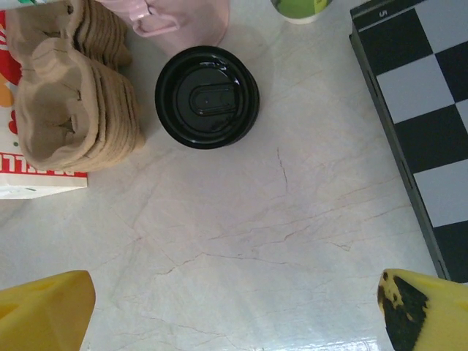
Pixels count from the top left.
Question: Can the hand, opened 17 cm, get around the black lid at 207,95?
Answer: Yes

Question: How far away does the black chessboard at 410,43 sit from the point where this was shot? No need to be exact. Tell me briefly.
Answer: Roughly 21 cm.

